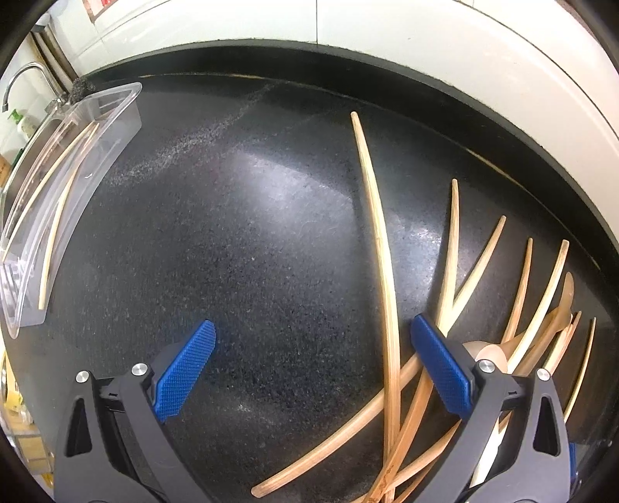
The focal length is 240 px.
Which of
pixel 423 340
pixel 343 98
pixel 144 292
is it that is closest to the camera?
pixel 423 340

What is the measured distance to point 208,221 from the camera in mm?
130

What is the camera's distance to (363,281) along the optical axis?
0.394 feet

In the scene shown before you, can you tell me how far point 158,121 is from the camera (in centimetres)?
17.1

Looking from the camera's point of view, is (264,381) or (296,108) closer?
(264,381)

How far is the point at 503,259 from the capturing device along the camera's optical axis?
0.121m

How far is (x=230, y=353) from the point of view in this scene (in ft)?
0.356

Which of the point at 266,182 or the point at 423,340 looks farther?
the point at 266,182

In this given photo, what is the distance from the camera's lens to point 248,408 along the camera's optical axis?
0.323 ft

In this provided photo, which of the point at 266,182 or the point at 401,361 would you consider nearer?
the point at 401,361

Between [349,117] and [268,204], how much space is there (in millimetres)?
94

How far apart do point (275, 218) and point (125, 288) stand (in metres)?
0.107

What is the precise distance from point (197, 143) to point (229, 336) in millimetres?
140

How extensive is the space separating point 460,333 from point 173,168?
0.704 feet

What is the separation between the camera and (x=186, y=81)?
0.639ft

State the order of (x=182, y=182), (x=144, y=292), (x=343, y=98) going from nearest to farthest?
1. (x=144, y=292)
2. (x=182, y=182)
3. (x=343, y=98)

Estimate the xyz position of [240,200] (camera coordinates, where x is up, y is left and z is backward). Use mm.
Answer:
(30, 41, -135)

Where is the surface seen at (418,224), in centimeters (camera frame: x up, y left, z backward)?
(1.5, -6.4, -13.0)

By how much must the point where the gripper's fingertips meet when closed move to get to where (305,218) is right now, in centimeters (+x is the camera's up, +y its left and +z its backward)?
(5.3, 0.2, 0.0)

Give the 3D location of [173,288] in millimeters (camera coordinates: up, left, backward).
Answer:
(-21, 77, -118)

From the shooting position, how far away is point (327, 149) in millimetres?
147

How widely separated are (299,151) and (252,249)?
2.85 inches

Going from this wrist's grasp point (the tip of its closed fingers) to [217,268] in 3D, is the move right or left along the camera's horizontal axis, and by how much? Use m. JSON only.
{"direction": "left", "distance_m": 0.049}

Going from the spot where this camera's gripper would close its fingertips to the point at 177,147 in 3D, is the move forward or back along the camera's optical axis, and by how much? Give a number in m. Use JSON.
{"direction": "forward", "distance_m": 0.023}

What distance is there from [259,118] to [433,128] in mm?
138

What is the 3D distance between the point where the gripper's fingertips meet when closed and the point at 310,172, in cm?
8.4

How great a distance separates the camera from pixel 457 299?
0.110 m
